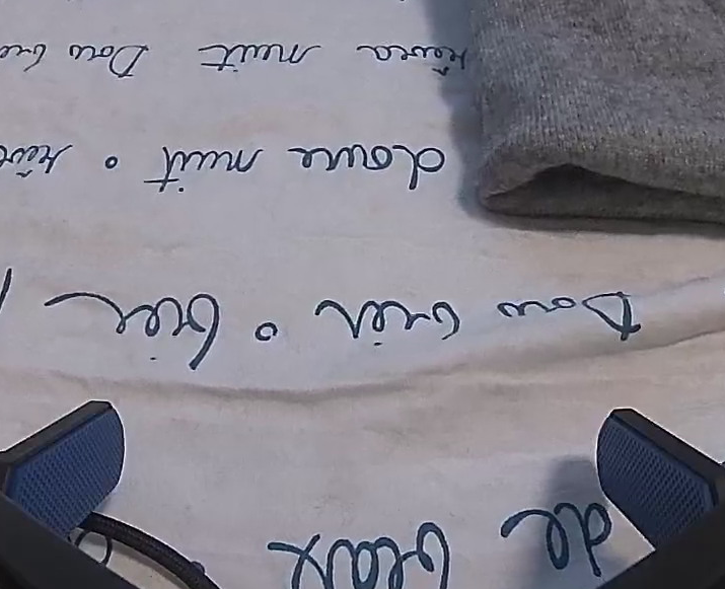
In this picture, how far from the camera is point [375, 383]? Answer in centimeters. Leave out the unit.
16.6
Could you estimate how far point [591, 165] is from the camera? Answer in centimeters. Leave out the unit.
18.9
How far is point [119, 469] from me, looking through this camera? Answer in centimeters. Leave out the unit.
14.1
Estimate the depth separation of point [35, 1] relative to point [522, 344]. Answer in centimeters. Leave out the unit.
13.3
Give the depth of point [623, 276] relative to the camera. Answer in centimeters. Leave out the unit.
19.1
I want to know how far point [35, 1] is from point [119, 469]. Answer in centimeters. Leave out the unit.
24.9
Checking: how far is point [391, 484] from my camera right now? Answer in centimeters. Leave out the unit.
15.1
